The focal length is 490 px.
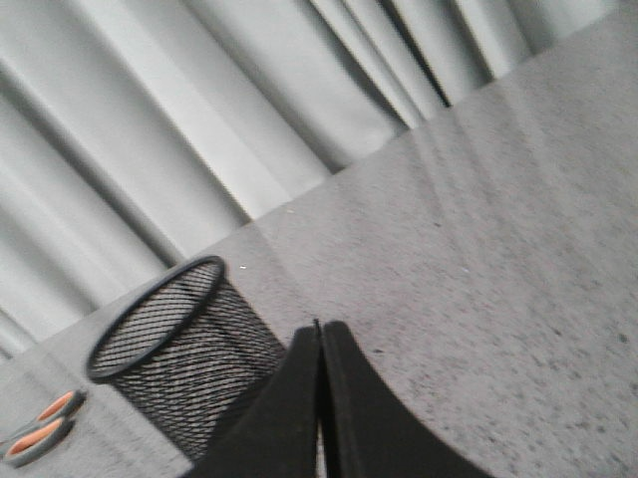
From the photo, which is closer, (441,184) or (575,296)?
(575,296)

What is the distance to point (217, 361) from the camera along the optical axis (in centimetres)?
23.4

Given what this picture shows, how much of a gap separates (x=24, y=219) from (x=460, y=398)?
72.0cm

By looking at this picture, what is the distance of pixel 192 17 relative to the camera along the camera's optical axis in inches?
22.56

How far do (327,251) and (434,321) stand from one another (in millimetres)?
177

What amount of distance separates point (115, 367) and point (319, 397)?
168 mm

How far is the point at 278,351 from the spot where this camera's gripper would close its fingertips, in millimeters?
156

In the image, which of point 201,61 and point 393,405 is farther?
point 201,61

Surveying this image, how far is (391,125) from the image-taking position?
0.62 m

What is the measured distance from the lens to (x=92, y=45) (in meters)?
0.60

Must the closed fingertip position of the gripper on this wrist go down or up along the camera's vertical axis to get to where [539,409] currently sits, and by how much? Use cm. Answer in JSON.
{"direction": "down", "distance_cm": 4.0}

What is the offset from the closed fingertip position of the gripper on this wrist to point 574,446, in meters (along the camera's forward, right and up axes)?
(0.059, 0.089, -0.046)

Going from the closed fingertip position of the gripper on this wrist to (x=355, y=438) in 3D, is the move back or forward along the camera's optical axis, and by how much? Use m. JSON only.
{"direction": "back", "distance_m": 0.049}

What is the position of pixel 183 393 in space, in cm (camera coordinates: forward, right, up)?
(22.9, -6.5, -7.7)

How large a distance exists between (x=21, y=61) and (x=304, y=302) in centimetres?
47.9

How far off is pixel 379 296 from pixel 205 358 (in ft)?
0.45

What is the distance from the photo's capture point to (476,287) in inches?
10.95

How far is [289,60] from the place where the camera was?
1.968 feet

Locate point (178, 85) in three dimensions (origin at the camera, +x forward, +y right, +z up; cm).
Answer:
(58.8, -17.2, 17.2)

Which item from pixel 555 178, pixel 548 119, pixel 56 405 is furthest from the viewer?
pixel 56 405

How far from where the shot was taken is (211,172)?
2.191 feet

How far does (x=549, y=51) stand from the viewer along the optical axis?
534 millimetres

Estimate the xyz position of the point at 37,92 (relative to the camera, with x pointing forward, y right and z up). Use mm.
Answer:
(603, -350, 167)

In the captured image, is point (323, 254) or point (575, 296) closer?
point (575, 296)

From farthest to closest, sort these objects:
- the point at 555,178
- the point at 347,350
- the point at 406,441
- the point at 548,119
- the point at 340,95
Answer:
the point at 340,95 → the point at 548,119 → the point at 555,178 → the point at 347,350 → the point at 406,441

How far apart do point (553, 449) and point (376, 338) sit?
4.95 inches

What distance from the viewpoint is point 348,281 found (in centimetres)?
37.0
